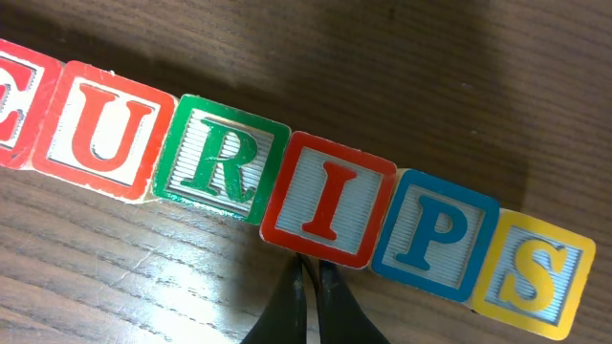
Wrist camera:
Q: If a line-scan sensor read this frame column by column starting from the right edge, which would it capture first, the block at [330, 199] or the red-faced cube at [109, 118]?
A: the block
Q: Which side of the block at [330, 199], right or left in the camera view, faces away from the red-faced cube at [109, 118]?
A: right
